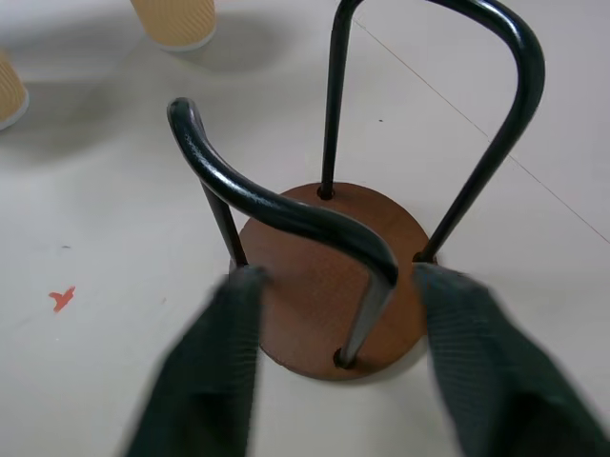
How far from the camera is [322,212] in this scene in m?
0.07

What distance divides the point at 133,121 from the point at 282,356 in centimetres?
18.3

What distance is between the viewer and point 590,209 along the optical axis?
0.21 m

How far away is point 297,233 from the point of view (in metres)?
0.07

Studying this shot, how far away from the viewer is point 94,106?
0.836 ft

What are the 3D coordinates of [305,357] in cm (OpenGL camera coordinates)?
(0.3, -5.7, -16.8)

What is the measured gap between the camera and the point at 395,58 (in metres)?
0.27

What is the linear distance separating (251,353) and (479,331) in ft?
0.15

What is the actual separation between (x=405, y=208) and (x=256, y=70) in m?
0.15

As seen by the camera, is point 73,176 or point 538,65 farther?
point 73,176

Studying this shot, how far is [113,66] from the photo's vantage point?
0.27 meters

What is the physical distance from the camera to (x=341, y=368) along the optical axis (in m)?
0.17

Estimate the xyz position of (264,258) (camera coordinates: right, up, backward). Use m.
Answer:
(-0.018, -0.015, -0.193)

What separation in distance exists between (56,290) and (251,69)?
191 millimetres

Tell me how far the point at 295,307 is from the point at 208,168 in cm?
11.9

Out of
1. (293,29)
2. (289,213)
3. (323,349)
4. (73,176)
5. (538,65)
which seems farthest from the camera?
(293,29)

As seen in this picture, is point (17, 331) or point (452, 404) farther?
point (17, 331)

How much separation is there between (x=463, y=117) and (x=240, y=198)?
0.717 ft

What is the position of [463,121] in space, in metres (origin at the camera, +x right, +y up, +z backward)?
(0.106, 0.070, -0.241)

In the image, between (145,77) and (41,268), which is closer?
(41,268)

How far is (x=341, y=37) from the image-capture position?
5.19 inches

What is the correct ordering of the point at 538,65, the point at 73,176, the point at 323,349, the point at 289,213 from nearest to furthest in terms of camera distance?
the point at 289,213 < the point at 538,65 < the point at 323,349 < the point at 73,176

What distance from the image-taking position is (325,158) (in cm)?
18.5
